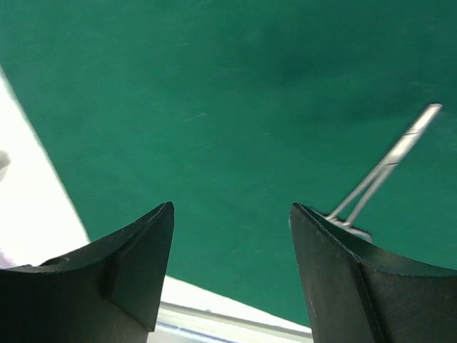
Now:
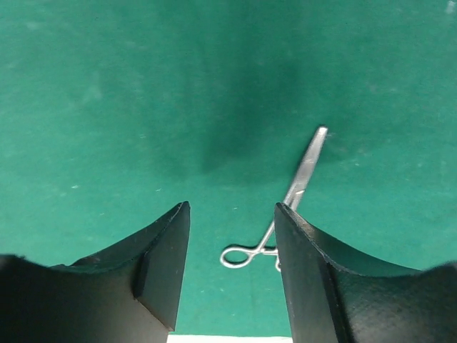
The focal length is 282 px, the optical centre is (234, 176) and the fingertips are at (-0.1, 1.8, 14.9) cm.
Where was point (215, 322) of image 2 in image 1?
[256, 290]
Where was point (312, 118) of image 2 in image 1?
[430, 93]
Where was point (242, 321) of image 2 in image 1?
[280, 296]
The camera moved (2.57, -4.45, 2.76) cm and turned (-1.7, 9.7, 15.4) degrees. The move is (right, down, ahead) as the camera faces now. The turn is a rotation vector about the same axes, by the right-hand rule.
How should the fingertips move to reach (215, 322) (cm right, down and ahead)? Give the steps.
Same point in image 1: (256, 290)
Lens distortion: small
Corrected for the turn = (256, 290) rotated by (1.7, -9.7, -15.4) degrees = (237, 276)
Shift in y = 276 - 322 = -46 px
Pixels from centre = 276 - 176 = 100 px
Depth = (focal length × move down - pixels from centre × move ahead) / shift = (282 × (-4.45) - 100 × 2.76) / (-46) = (-1254.9 - 276) / (-46) = -1530.9 / (-46) = 33.3 cm
Right of the camera ≈ -2.3 cm
Down from the camera ≈ 17.5 cm
From the fingertips = (right, down, depth) - fingertips = (-2.3, 17.5, 33.3) - (-0.1, 1.8, 14.9) = (-2.2, 15.7, 18.4) cm
Would closing now pinch that exact spot? no
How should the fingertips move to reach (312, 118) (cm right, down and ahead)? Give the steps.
Same point in image 1: (430, 93)
Lens distortion: small
Corrected for the turn = (430, 93) rotated by (1.7, -9.7, -15.4) degrees = (341, 52)
Shift in y = 52 - 118 = -66 px
Pixels from centre = 52 - 176 = -124 px
Depth = (focal length × move down - pixels from centre × move ahead) / shift = (282 × (-4.45) - (-124) × 2.76) / (-66) = (-1254.9 - (-342.24)) / (-66) = -912.66 / (-66) = 13.8 cm
Right of the camera = (x - centre x) × depth / focal length = (312 - 234) × 13.8 / 282 = 3.8 cm
Down from the camera = (y - centre y) × depth / focal length = (118 - 176) × 13.8 / 282 = -2.8 cm
From the fingertips = (right, down, depth) - fingertips = (3.8, -2.8, 13.8) - (-0.1, 1.8, 14.9) = (3.9, -4.6, -1.1) cm
Would closing now pinch that exact spot? no
